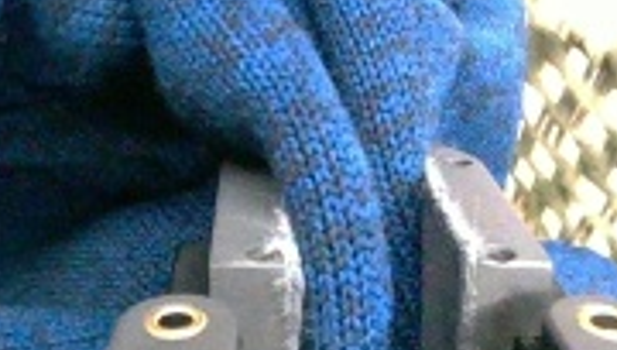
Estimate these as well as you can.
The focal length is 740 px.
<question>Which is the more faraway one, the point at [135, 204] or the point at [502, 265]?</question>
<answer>point at [135, 204]</answer>
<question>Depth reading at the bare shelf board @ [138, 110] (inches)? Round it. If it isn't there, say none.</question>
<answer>none</answer>
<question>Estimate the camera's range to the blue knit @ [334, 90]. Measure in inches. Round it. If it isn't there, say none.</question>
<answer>4</answer>
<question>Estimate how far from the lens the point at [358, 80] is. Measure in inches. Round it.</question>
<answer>4</answer>
